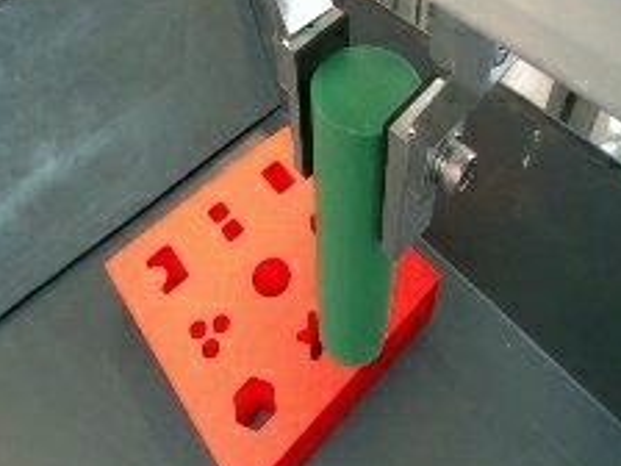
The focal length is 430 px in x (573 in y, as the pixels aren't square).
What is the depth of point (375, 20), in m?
0.449
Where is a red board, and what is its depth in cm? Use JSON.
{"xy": [253, 300], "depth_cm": 39.3}
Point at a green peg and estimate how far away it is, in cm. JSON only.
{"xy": [359, 217], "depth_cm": 13.3}
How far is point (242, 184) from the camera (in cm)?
45.9
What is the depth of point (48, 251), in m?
0.460
